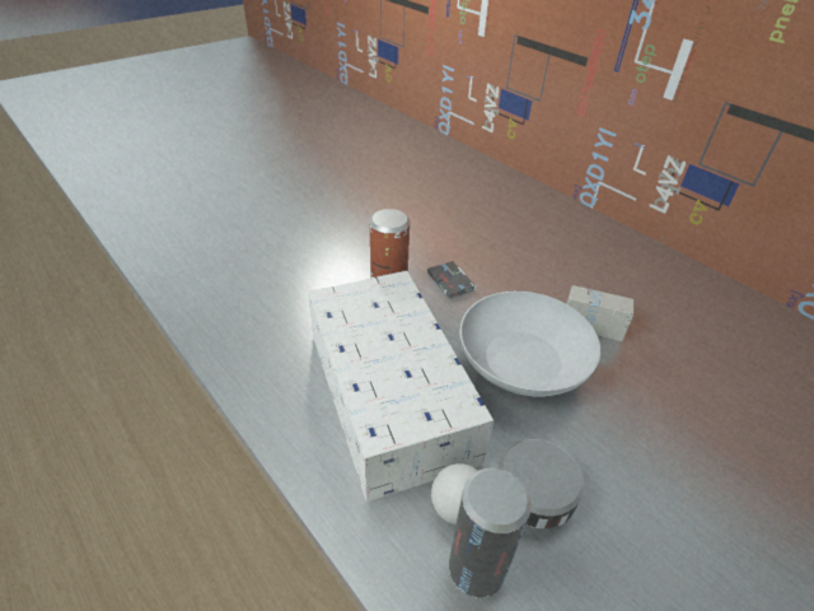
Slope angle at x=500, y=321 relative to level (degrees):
36 degrees
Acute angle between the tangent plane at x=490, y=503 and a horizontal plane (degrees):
0 degrees
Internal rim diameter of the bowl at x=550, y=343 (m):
0.168 m
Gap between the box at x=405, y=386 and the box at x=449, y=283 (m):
0.074 m
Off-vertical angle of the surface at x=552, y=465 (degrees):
90 degrees
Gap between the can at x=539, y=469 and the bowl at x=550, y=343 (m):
0.055 m
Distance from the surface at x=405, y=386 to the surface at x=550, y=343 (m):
0.251 m
